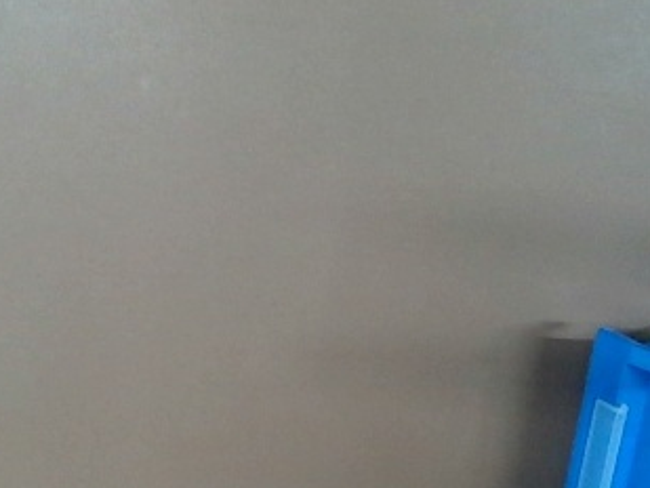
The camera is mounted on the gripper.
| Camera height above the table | 58.3 centimetres |
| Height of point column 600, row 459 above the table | 4.0 centimetres |
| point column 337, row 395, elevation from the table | 0.0 centimetres |
